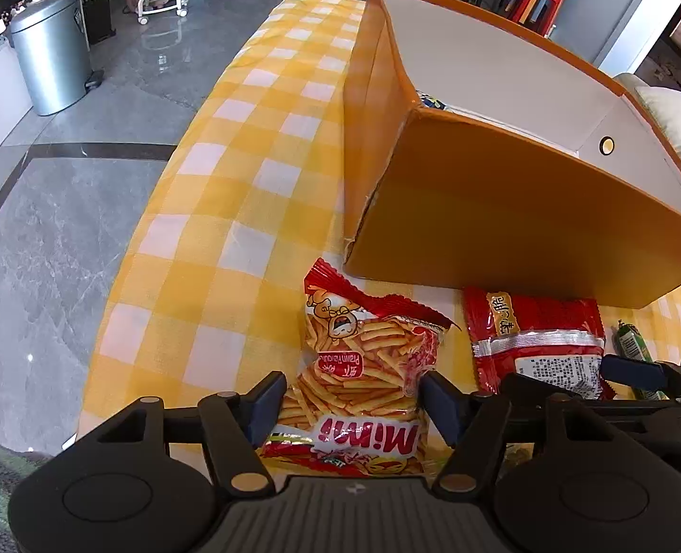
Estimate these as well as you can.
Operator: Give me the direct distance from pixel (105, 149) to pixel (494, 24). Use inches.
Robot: Approx. 36.3 in
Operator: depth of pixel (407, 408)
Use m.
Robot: Approx. 0.130 m
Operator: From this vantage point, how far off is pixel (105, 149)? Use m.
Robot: Approx. 0.747 m
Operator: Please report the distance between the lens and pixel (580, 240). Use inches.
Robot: Approx. 6.3 in
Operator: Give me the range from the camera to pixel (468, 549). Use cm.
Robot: Approx. 4.0 cm
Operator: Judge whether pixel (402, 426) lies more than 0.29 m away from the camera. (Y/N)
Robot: N
